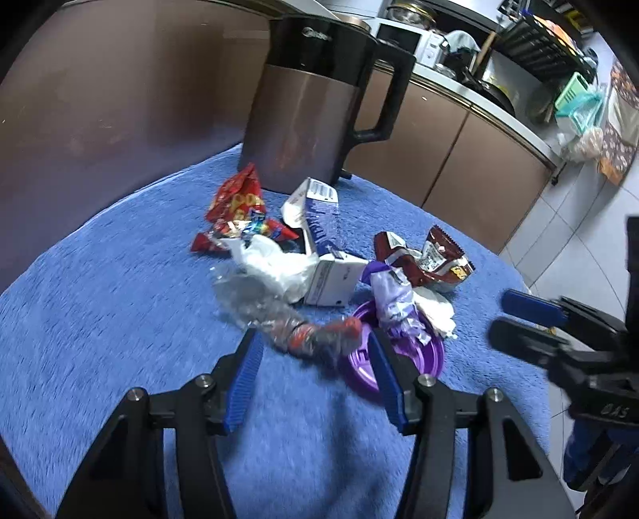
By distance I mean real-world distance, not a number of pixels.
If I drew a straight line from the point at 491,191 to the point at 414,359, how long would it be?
About 98.0 cm
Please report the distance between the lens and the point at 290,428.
About 12.7 cm
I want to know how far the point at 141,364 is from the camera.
About 12.4 cm
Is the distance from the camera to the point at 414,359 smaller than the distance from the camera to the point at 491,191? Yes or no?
Yes
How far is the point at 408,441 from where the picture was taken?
About 13.2 cm
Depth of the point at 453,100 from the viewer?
About 65.6 cm
